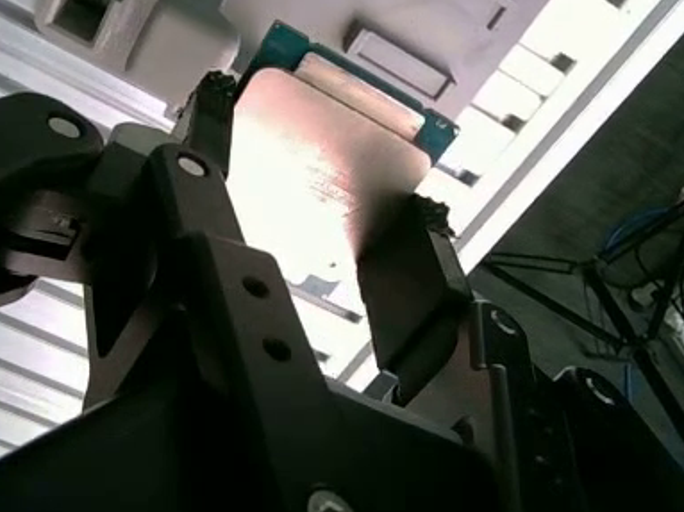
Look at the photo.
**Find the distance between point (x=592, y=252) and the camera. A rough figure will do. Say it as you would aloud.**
One hundred fifty centimetres.

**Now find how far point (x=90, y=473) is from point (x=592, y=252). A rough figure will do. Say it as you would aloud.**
One hundred fifty-three centimetres.

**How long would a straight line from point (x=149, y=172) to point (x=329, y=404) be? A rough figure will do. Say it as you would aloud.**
Five centimetres.

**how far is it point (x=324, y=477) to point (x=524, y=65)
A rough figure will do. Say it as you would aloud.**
Thirty-five centimetres.

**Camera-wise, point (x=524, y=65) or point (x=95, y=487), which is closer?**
Point (x=95, y=487).

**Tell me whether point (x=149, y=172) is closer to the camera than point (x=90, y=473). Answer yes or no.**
No.

